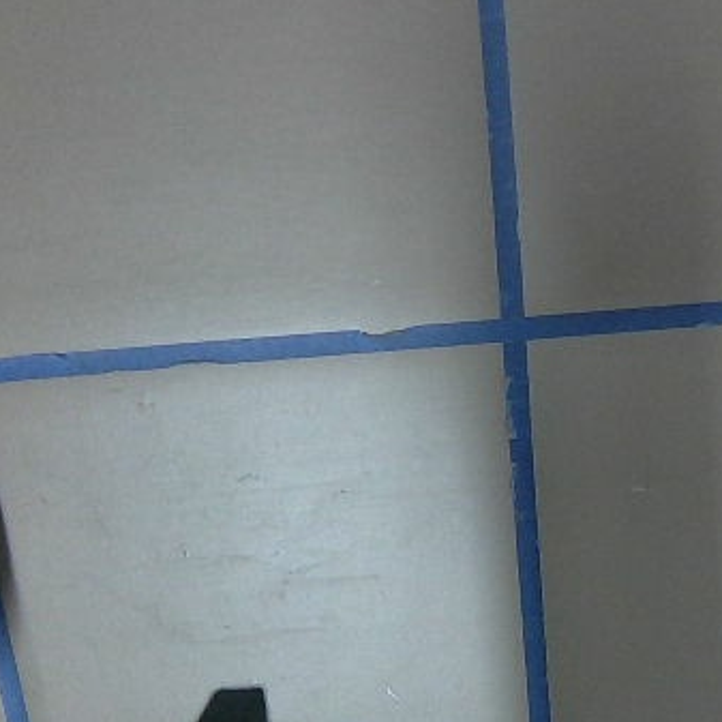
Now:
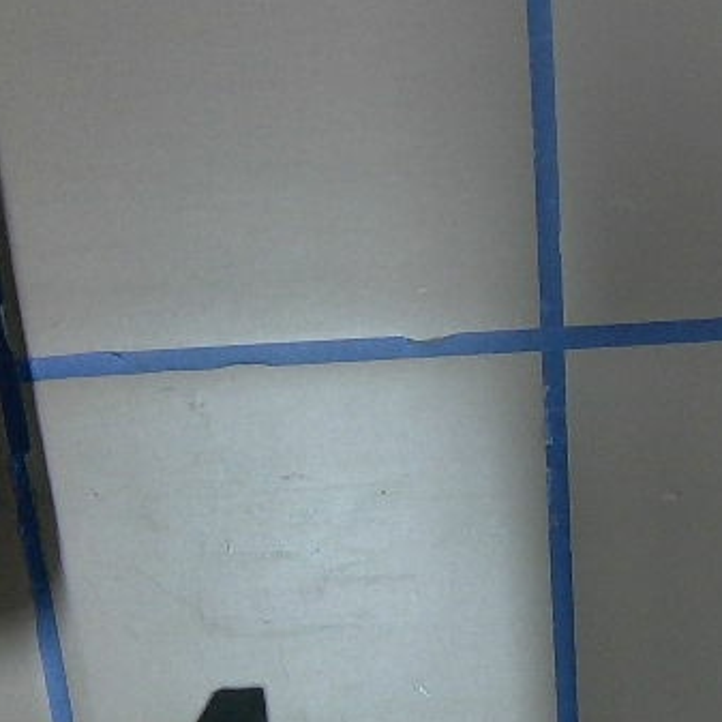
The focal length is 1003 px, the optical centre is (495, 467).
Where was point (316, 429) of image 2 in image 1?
[271, 428]
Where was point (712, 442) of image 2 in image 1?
[680, 432]
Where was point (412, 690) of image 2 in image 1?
[380, 693]
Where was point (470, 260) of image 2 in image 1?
[425, 249]
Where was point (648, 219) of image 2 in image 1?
[608, 203]
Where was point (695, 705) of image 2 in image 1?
[669, 700]
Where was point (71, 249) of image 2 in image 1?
[8, 247]
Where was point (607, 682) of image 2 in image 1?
[579, 679]
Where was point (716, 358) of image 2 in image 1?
[682, 346]
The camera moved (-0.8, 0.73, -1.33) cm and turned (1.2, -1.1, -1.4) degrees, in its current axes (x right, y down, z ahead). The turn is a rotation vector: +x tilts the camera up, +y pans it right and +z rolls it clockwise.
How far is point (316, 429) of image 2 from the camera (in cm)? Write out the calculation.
Match in image 1: (271, 428)
Lens distortion: small
Without the rotation = (271, 428) rotated by (-1.2, 1.1, 1.4) degrees = (292, 444)
Shift in x = 292 - 316 = -24 px
Pixels from centre = 292 - 495 = -203 px
Depth = (focal length · move right - pixels from centre · move ahead) / shift = (1003 · (-0.8) - (-203) · (-1.33)) / (-24) = (-802.4 - 269.99) / (-24) = -1072.39 / (-24) = 44.7 cm
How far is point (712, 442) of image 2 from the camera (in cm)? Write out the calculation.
Match in image 1: (680, 432)
Lens distortion: small
Without the rotation = (680, 432) rotated by (-1.2, 1.1, 1.4) degrees = (700, 458)
Shift in y = 458 - 442 = 16 px
Pixels from centre = 458 - 467 = -9 px
Depth = (focal length · move down - pixels from centre · move ahead) / shift = (1003 · 0.73 - (-9) · (-1.33)) / 16 = (732.19 - 11.97) / 16 = 720.22 / 16 = 45.0 cm
